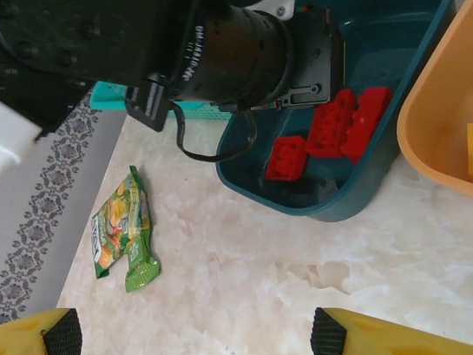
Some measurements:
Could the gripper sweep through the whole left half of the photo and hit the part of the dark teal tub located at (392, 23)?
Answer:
No
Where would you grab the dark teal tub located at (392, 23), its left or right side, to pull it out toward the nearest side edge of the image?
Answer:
Right
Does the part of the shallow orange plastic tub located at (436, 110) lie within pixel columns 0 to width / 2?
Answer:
No
